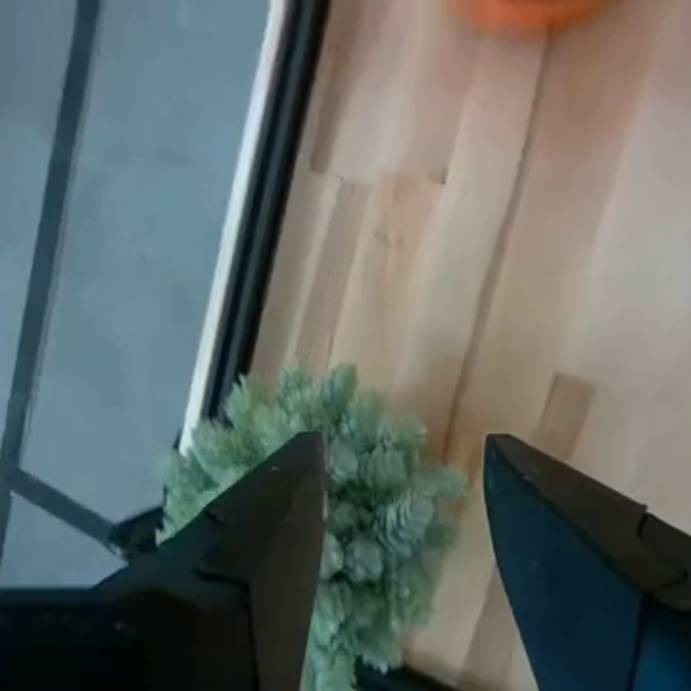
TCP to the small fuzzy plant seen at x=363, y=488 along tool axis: 14.5 cm
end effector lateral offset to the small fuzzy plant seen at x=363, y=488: Left 0.4 cm
